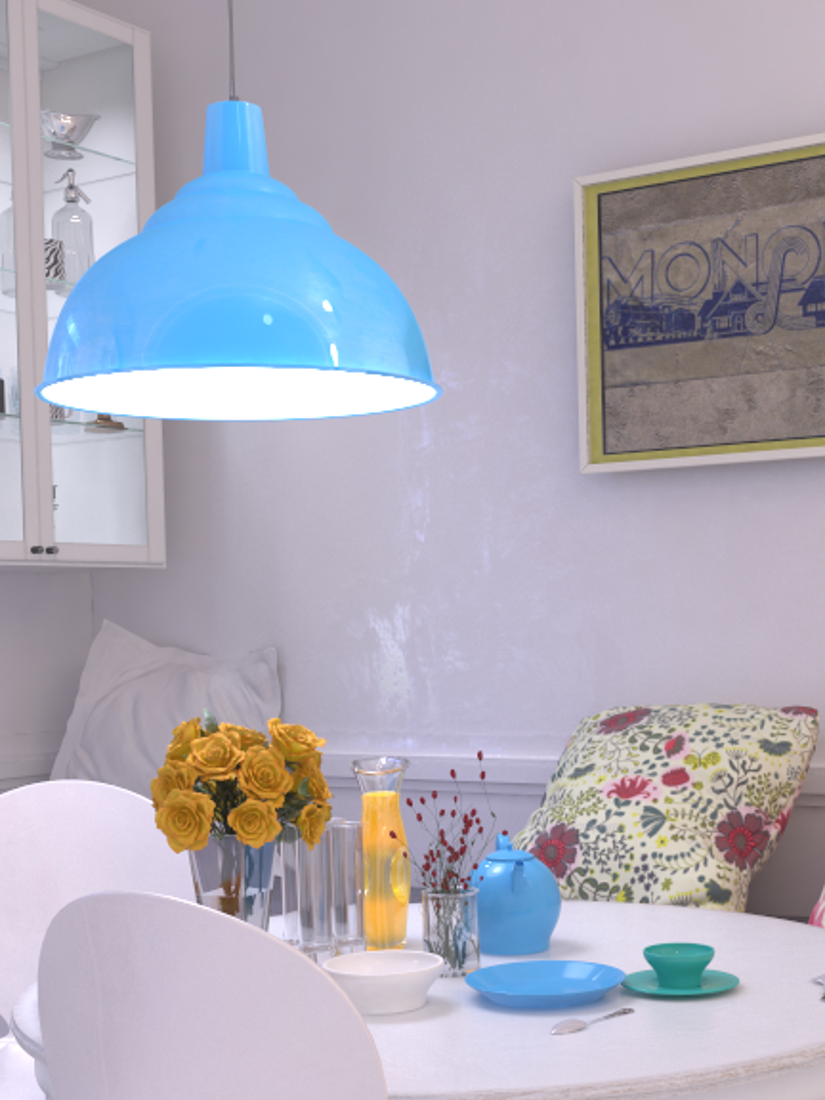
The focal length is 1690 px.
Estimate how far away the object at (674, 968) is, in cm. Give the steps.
Edge pixels: (643, 954), (714, 954)
True size ≈ 8.7 cm
Size in the image = 714 − 643 = 71 px
Depth = focal length × true size / size in the image = 1690 × 8.7 / 71 = 207.1 cm
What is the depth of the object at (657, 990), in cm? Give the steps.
Edge pixels: (621, 982), (739, 982)
True size ≈ 14.5 cm
Size in the image = 739 − 621 = 118 px
Depth = focal length × true size / size in the image = 1690 × 14.5 / 118 = 207.7 cm
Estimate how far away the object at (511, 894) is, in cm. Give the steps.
Edge pixels: (502, 832), (502, 955)
True size ≈ 17.2 cm
Size in the image = 955 − 832 = 123 px
Depth = focal length × true size / size in the image = 1690 × 17.2 / 123 = 236.3 cm
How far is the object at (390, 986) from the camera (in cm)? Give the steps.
Edge pixels: (326, 970), (444, 960)
True size ≈ 14.1 cm
Size in the image = √((444 − 326)² + (970 − 960)²) = 118 px
Depth = focal length × true size / size in the image = 1690 × 14.1 / 118 = 201.9 cm
